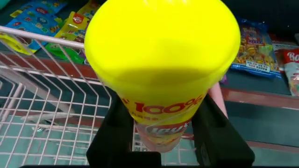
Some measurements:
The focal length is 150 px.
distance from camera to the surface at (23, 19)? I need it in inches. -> 16.2
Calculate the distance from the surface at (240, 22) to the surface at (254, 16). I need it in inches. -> 2.2
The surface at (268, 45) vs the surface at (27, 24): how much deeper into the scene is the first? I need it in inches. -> 3.5
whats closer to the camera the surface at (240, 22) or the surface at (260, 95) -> surface at (260, 95)
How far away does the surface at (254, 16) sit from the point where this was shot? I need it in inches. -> 21.2
